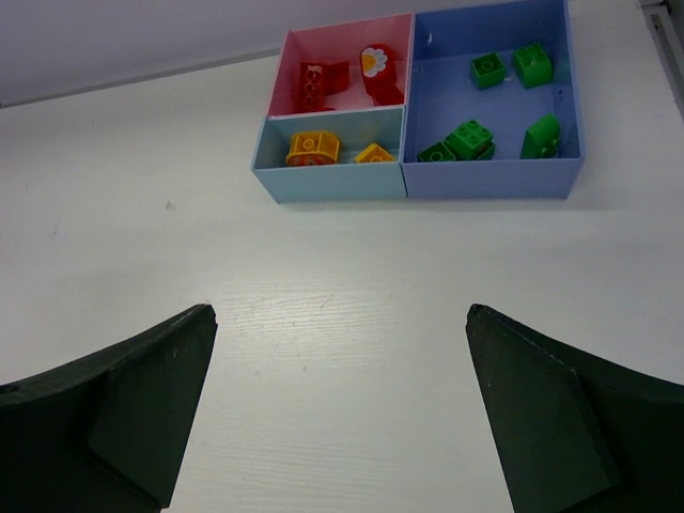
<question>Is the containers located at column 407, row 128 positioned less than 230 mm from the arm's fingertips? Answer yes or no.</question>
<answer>No.</answer>
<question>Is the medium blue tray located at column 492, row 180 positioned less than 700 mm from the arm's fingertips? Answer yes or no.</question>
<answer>Yes.</answer>
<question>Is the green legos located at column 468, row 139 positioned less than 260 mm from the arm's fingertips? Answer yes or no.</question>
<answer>No.</answer>
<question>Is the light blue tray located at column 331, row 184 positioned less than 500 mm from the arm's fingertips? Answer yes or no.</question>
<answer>Yes.</answer>
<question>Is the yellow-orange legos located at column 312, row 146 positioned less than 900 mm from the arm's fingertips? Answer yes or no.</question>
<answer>Yes.</answer>
